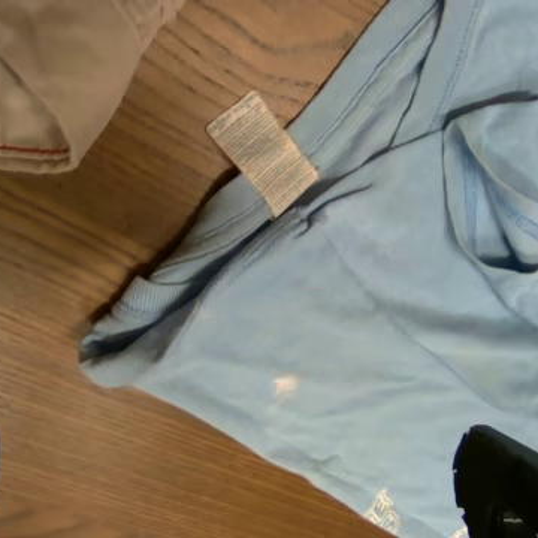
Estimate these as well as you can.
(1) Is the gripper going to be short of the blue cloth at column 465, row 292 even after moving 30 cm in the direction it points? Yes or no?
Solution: No
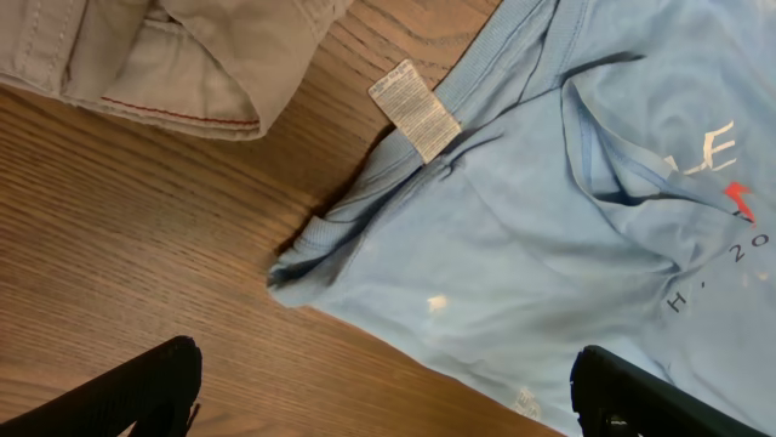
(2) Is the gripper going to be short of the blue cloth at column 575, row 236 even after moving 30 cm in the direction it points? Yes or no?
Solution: No
